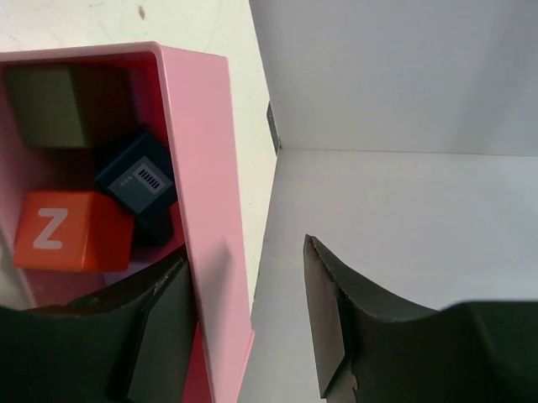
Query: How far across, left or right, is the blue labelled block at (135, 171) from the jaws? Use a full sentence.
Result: The arm's lateral step to align the jaws with the blue labelled block at (135, 171) is 5.1 cm left.
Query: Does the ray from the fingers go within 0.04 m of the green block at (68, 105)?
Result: No
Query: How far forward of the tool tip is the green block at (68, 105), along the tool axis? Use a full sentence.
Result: For the fingertips to be even with the green block at (68, 105), the arm must advance 1.4 cm.
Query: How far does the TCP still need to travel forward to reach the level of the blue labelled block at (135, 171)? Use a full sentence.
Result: Along the gripper's pointing direction, the blue labelled block at (135, 171) lies ahead of the fingertips by 1.8 cm.
